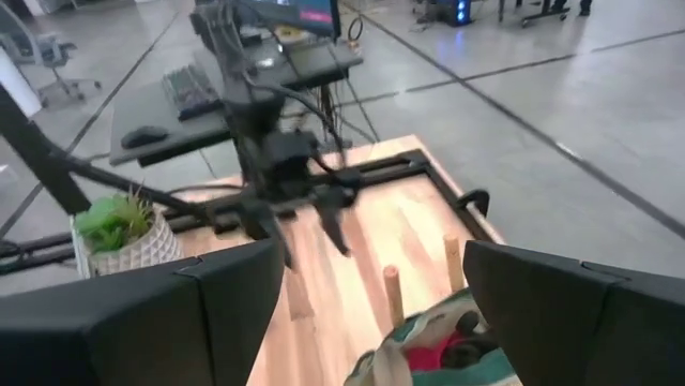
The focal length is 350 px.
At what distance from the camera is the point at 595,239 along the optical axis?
69.95 inches

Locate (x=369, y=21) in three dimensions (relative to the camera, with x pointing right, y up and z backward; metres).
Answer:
(0.411, 2.575, -5.217)

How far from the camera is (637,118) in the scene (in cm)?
261.2

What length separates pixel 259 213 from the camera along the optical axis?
1.227ft

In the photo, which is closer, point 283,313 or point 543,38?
point 283,313

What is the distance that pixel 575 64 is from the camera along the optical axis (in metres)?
3.472

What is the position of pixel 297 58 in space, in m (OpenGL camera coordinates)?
(-0.153, 0.451, -1.164)

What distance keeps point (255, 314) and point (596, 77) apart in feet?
13.434

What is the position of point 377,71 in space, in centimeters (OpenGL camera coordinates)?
(38.6, 134.8, -385.0)

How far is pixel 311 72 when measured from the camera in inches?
41.98

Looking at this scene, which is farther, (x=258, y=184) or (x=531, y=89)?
(x=531, y=89)

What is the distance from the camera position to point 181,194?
85.6 centimetres

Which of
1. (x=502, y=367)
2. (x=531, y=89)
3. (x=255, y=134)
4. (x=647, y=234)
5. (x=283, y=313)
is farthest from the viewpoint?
(x=531, y=89)

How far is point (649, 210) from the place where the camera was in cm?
189.2

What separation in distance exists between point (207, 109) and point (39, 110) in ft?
12.604

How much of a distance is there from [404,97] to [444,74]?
2.200ft

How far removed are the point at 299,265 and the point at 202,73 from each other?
98.7cm

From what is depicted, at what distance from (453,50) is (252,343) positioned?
4.599 meters

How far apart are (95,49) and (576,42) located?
20.012 feet

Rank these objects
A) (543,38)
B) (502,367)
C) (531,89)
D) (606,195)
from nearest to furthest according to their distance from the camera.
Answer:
(502,367)
(606,195)
(531,89)
(543,38)

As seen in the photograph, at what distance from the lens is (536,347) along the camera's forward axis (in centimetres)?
7.9

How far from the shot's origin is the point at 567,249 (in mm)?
1751

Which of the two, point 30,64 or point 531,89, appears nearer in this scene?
point 531,89
